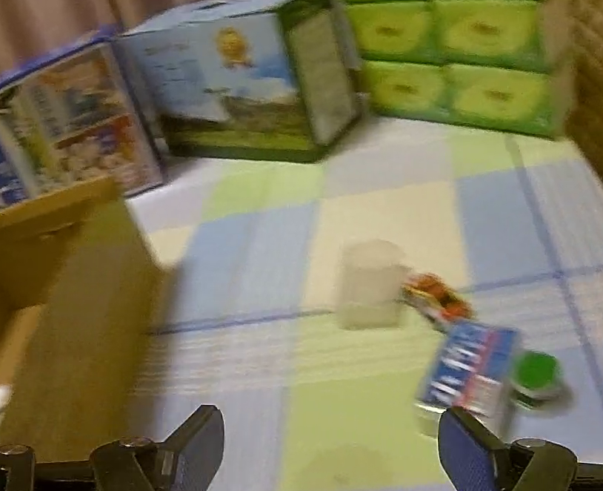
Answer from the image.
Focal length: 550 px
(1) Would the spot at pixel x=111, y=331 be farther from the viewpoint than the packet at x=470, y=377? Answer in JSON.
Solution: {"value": true}
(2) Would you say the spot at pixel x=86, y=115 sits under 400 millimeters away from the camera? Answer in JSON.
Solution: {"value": false}
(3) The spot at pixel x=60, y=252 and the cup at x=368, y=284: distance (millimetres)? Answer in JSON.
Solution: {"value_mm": 326}
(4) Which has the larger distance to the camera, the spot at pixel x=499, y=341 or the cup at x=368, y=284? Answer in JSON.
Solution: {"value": "cup at x=368, y=284"}
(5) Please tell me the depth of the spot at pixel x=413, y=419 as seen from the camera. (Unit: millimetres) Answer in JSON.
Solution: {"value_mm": 359}
